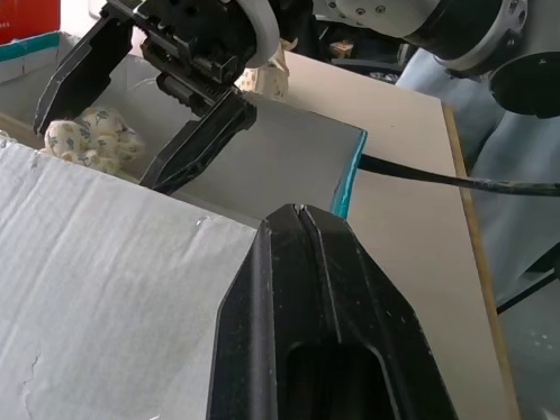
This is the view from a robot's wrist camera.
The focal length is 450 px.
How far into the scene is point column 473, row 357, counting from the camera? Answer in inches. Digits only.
10.3
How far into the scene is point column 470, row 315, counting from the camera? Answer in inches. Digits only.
11.3
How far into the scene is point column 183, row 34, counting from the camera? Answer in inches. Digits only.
7.6
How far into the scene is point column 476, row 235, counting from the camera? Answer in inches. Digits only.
14.3
